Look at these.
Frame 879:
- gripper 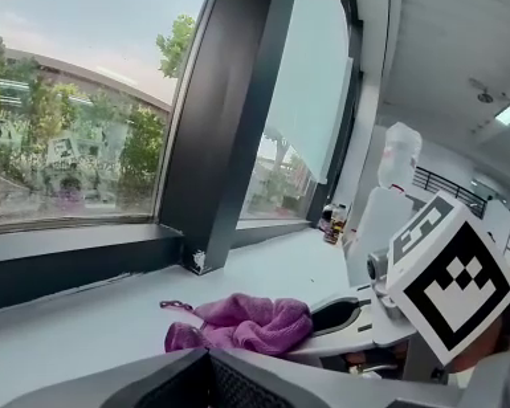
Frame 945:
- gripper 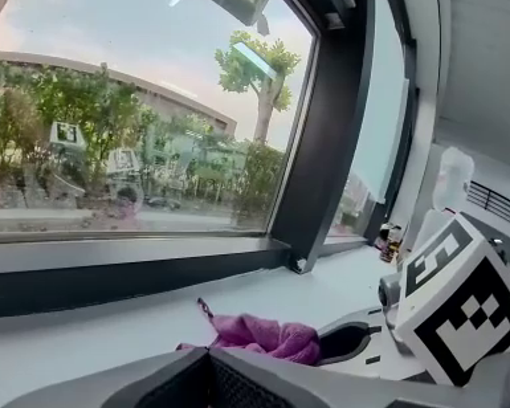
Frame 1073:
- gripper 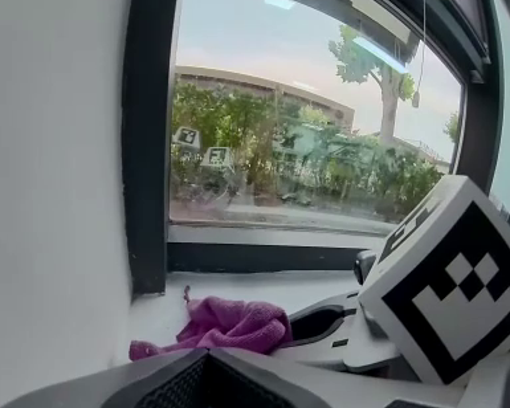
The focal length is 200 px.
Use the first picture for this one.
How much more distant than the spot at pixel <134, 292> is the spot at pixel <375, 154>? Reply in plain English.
Something like 2319 mm.

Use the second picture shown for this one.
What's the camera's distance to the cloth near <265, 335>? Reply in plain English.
It's 163 mm away.

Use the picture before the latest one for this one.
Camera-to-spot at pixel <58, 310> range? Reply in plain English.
Estimated at 125 mm.

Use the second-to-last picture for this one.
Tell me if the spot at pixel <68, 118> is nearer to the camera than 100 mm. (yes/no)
No

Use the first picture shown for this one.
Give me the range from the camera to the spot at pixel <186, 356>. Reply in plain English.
It's roughly 74 mm from the lens.

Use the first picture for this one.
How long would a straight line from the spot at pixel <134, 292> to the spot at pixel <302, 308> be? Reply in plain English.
Somewhere around 184 mm.

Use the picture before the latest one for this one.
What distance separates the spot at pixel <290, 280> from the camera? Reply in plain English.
Around 422 mm.

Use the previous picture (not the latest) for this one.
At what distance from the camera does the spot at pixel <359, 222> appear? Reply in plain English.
Looks like 1488 mm.

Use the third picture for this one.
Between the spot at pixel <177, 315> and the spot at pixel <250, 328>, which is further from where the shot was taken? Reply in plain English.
The spot at pixel <177, 315> sits farther back.

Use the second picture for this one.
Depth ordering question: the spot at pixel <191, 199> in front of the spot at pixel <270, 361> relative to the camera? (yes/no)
No

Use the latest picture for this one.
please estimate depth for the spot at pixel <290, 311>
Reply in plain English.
It's 251 mm away.

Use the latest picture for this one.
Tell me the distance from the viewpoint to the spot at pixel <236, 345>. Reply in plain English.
118 mm from the camera.

